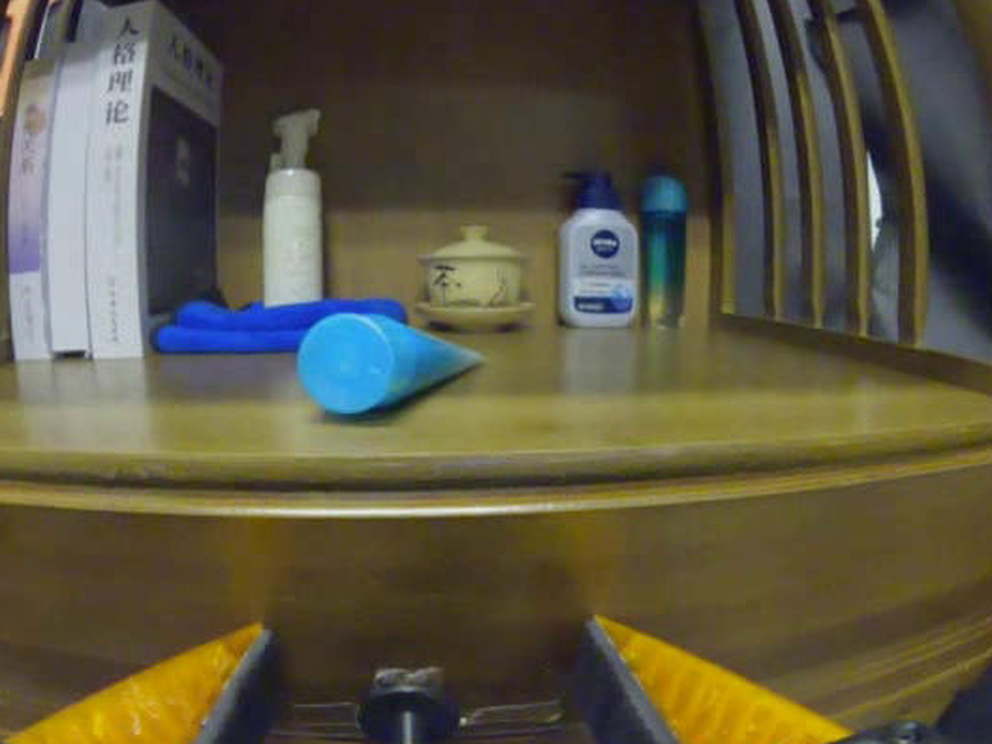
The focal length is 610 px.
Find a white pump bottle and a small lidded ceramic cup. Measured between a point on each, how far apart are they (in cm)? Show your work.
White pump bottle: at (292, 220), depth ≈ 41.0 cm
Small lidded ceramic cup: at (470, 273), depth ≈ 39.2 cm
Offset in the image plane ≈ 13.6 cm
Depth offset = 41.0 - 39.2 = 1.8 cm
Straight-line distance = sqrt(offset in the image plane^2 + depth offset^2) = sqrt(13.6^2 + 1.8^2) = 13.7 cm
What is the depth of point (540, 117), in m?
0.44
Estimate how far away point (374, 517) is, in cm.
12.9
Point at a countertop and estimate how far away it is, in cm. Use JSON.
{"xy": [716, 418], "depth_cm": 16.7}
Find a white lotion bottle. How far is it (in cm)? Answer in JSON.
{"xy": [598, 258], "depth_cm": 42.7}
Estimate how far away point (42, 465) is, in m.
0.14
